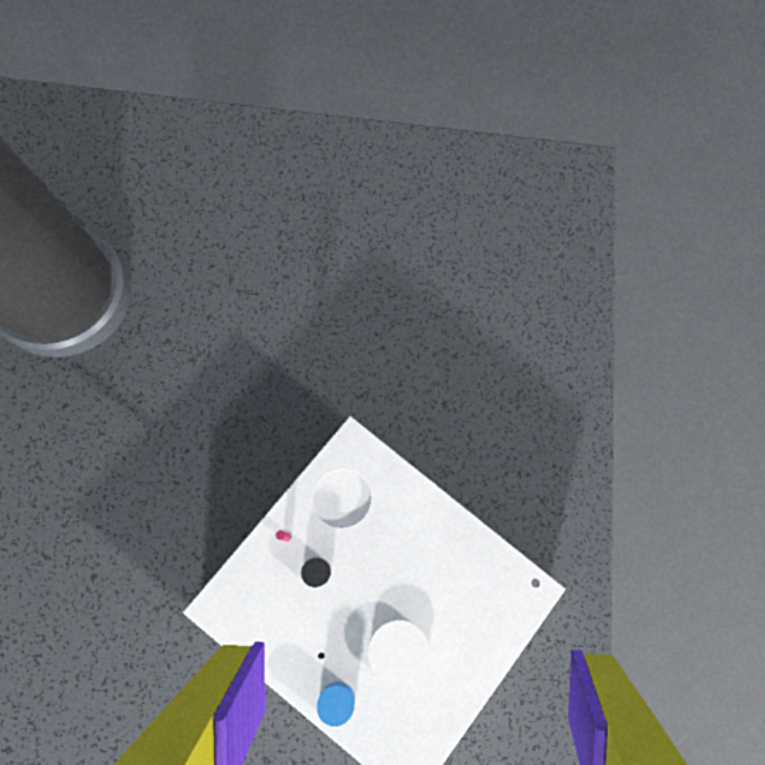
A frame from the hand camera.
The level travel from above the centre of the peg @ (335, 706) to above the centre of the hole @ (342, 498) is 11.3 cm.
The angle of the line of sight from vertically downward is 14 degrees.
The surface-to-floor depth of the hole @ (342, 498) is 0.4 cm.
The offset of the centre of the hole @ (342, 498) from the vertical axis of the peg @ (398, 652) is 9.4 cm.
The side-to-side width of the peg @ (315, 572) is 1.7 cm.
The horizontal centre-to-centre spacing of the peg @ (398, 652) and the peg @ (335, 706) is 4.3 cm.
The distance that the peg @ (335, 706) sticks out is 1.6 cm.
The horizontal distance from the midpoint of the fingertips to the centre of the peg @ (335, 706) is 6.3 cm.
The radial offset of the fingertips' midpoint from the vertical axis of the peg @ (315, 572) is 4.1 cm.
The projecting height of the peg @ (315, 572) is 1.1 cm.
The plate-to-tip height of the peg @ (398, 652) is 0.8 cm.
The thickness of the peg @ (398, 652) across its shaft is 3.4 cm.
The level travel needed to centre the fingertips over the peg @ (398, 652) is 3.3 cm.
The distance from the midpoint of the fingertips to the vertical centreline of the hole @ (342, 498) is 6.1 cm.
